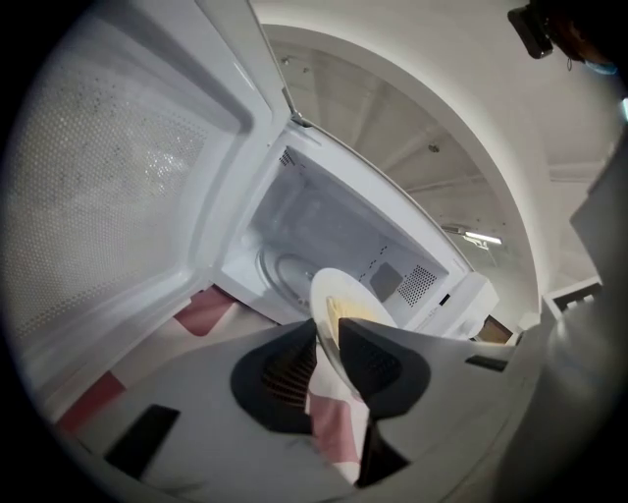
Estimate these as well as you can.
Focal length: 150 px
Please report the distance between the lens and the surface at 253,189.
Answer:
143mm or so.
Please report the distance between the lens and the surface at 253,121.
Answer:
83mm or so.
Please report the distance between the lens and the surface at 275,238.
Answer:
365mm or so.
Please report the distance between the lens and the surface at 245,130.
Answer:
86mm or so.
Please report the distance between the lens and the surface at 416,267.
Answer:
246mm or so.
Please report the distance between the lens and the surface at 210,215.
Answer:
113mm or so.
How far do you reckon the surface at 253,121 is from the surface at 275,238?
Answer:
About 298mm apart.
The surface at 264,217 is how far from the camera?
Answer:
Somewhere near 308mm.
